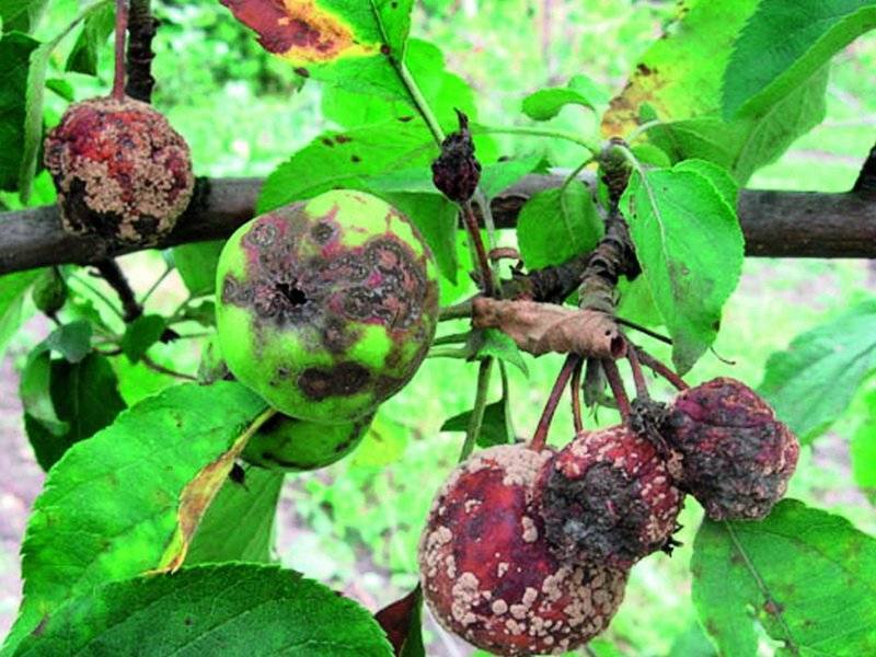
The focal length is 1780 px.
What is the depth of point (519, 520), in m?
0.372
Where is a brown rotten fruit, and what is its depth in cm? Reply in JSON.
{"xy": [118, 170], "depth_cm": 43.6}
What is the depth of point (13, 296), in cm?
56.6
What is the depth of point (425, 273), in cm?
36.9
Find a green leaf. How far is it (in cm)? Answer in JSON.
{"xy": [684, 254], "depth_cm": 38.1}
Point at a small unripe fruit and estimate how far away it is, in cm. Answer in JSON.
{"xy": [327, 306], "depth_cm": 35.6}
